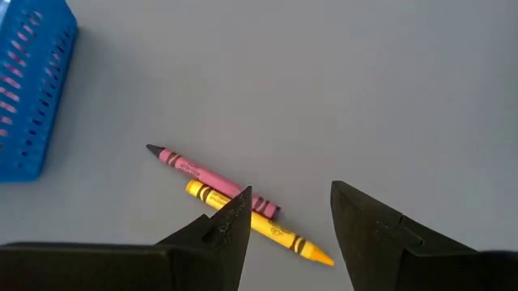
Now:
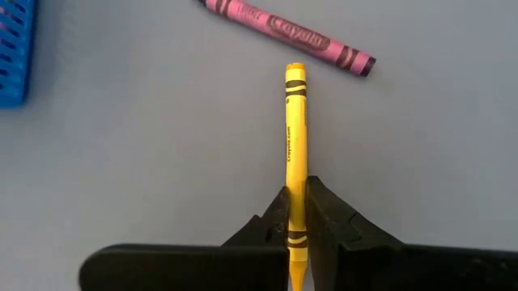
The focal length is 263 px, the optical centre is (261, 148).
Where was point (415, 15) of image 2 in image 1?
[313, 141]
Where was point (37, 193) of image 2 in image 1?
hidden
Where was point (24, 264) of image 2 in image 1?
out of view
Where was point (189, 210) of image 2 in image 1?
hidden
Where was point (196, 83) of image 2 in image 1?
[170, 181]
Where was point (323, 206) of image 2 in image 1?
on the gripper
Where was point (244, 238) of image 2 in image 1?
on the gripper
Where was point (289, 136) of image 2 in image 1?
hidden
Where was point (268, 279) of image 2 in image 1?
on the gripper
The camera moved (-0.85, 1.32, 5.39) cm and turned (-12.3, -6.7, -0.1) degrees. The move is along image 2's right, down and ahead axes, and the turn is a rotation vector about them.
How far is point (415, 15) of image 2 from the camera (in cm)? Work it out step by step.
In image 1: (313, 141)
Lens distortion: small
Corrected for the turn = (313, 141) rotated by (12.3, 6.7, 0.1) degrees = (348, 82)
Disparity in x = 348 − 415 = -67 px
Pixels from centre = 348 − 261 = 87 px
Depth = (focal length × move right − pixels from centre × move ahead) / disparity = (263 × (-0.85) − 87 × 5.39) / (-67) = (-223.55 − 468.93) / (-67) = -692.48 / (-67) = 10.3 cm
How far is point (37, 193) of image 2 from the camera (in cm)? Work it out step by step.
In image 1: hidden, so can't triangulate
Estimated depth ≈ 12.4 cm
